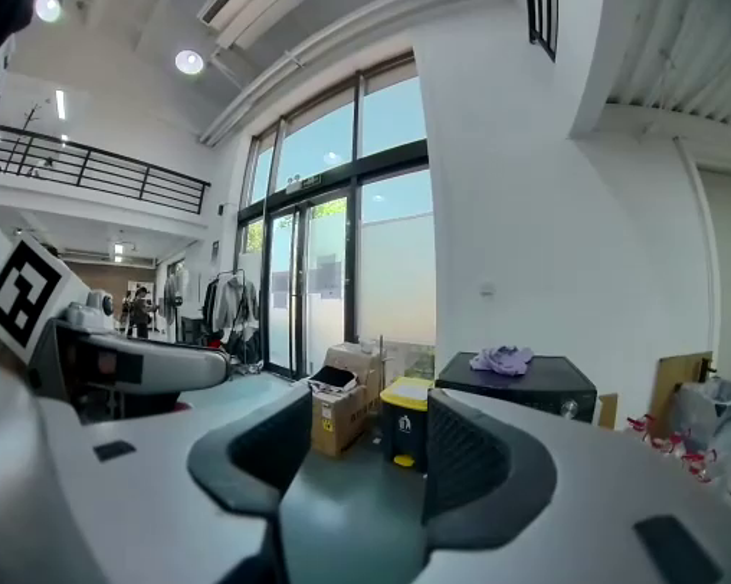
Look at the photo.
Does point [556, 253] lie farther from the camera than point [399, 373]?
no
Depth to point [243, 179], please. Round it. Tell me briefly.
The distance from the camera to point [243, 179] is 3.7 metres.
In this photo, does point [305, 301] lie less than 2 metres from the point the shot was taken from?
no
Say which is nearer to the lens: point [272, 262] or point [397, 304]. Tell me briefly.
Comparing how far point [272, 262] and point [397, 304] are from the camera, the nearer is point [397, 304].
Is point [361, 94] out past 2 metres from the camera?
yes
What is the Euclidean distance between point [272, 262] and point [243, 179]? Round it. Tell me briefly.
The estimated distance from point [243, 179] to point [272, 262] is 2.2 metres.
